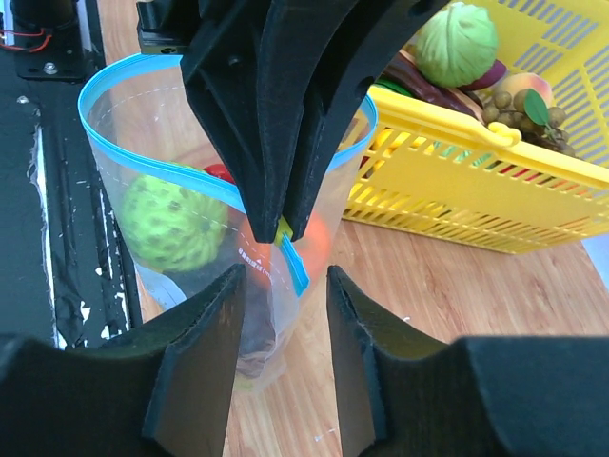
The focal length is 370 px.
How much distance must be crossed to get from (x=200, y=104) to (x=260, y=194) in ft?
0.15

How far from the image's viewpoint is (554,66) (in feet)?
1.83

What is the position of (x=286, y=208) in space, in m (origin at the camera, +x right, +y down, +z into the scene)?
(-0.006, -0.008, 0.161)

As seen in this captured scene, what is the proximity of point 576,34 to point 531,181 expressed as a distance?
0.33 m

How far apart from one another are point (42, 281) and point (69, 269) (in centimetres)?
2.5

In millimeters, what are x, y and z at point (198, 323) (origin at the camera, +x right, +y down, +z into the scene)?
(-24, 23, 87)

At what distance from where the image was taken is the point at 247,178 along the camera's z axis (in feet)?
0.52

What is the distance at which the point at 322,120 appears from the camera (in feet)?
0.43

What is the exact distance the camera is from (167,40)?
0.464ft

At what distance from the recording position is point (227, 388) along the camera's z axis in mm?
116

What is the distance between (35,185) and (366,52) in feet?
1.33

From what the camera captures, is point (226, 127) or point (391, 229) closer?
point (226, 127)

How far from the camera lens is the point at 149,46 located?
0.460 ft

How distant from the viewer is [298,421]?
0.38 meters

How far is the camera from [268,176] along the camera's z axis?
14.3cm

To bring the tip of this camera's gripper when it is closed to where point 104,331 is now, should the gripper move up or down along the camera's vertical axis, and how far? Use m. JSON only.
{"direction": "down", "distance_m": 0.083}

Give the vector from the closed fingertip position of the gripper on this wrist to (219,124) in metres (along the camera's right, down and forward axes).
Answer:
(-0.029, -0.063, 0.009)

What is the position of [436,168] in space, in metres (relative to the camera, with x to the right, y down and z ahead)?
(0.126, -0.054, 0.345)

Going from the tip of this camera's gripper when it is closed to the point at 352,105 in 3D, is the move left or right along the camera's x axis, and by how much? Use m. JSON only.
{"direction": "right", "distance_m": 0.025}

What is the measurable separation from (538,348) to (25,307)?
420 mm

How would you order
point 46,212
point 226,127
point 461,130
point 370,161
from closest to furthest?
point 226,127
point 461,130
point 370,161
point 46,212

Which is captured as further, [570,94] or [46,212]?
[570,94]

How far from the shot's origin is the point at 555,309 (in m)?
0.56

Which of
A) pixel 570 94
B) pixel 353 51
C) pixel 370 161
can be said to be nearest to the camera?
pixel 353 51

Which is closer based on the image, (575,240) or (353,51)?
(353,51)

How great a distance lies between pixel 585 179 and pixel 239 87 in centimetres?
32.4

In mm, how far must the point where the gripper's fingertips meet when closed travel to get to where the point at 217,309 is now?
54
